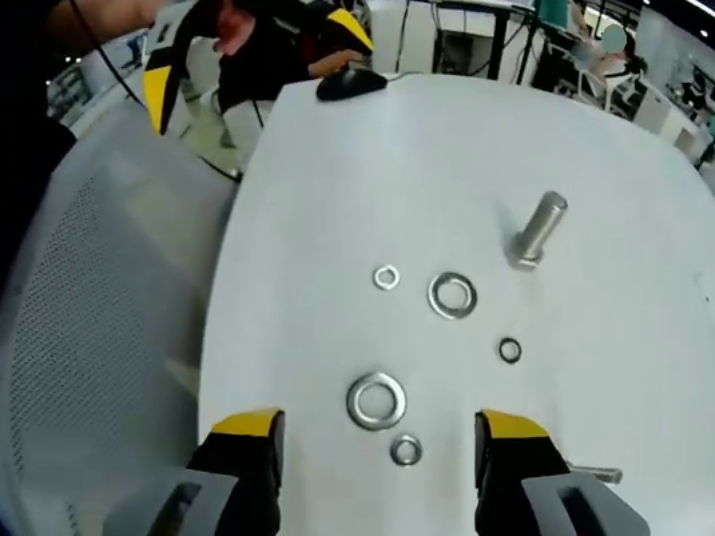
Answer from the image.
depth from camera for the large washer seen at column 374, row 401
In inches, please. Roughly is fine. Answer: About 6 inches.
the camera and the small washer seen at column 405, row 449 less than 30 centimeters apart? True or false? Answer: True.
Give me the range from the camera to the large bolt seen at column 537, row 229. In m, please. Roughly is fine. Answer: About 0.16 meters.
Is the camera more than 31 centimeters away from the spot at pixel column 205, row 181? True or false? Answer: False.
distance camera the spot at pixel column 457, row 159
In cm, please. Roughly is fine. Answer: About 26 centimeters.
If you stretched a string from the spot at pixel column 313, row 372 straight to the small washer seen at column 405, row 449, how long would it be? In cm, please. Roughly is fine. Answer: About 7 centimeters.
